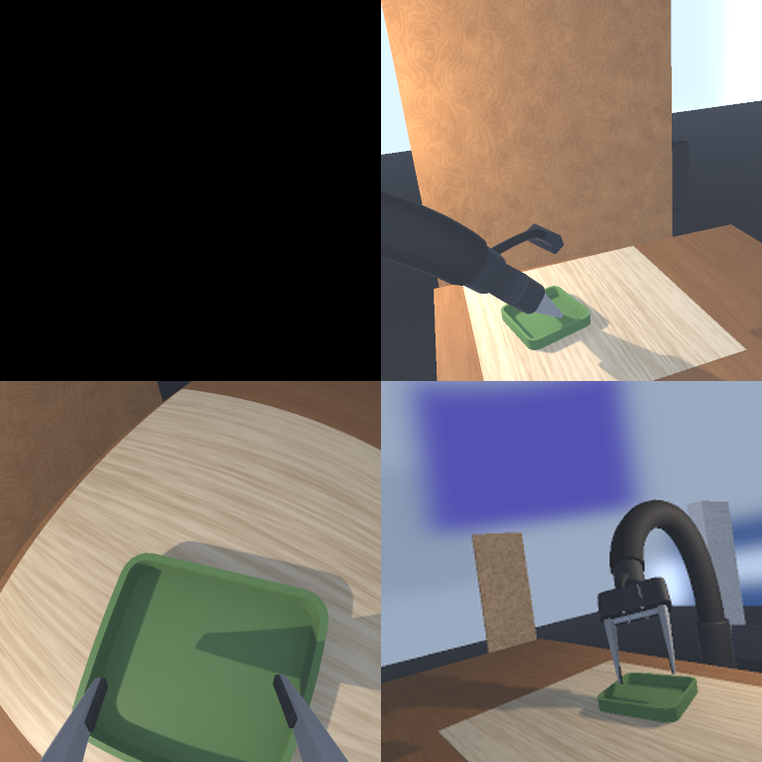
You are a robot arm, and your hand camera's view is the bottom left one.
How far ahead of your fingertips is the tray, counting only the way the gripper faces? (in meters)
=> About 0.028 metres
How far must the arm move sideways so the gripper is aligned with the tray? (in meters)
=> Right by 0.007 metres
